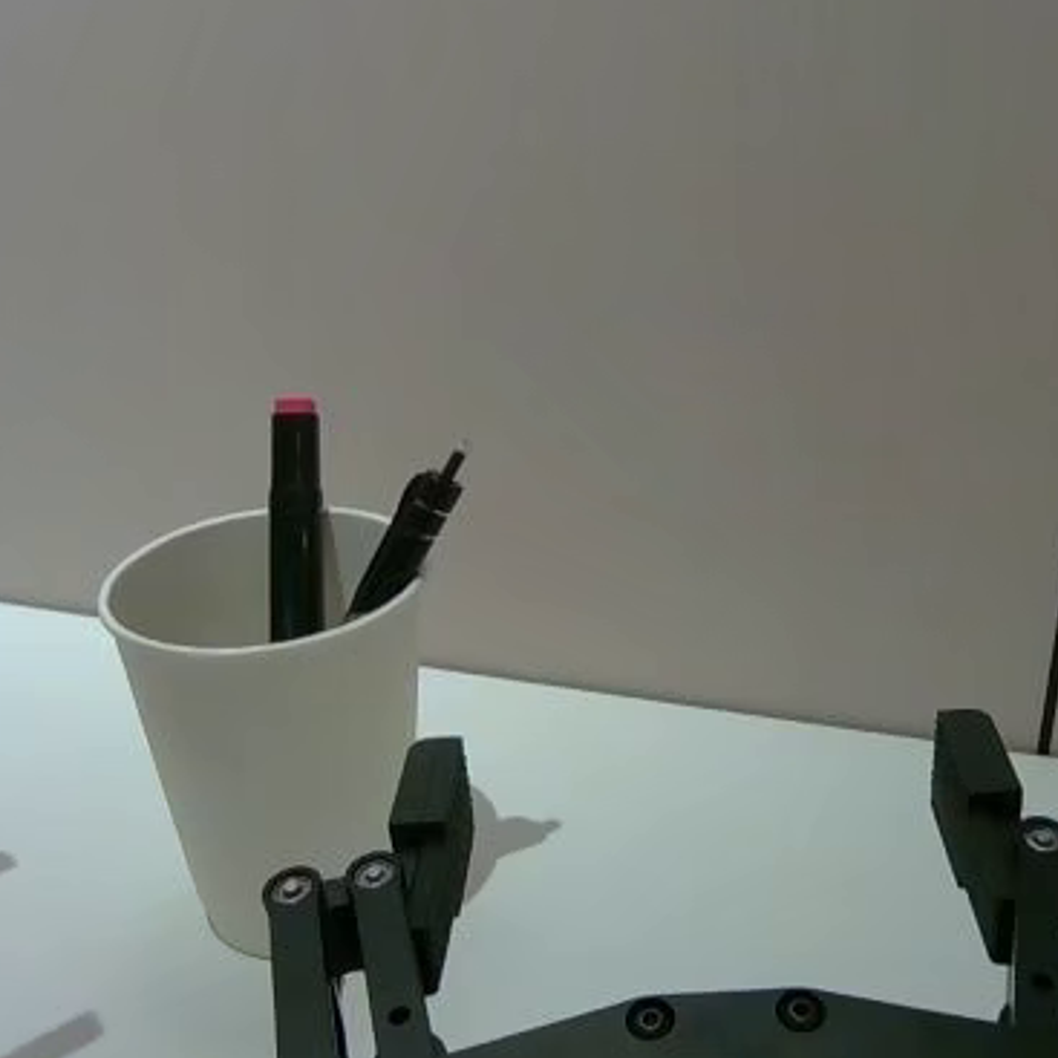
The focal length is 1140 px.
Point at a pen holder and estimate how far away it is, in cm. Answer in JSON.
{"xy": [278, 719], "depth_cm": 29.4}
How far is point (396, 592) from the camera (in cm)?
32.2
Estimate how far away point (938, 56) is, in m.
0.363
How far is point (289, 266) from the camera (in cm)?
44.5
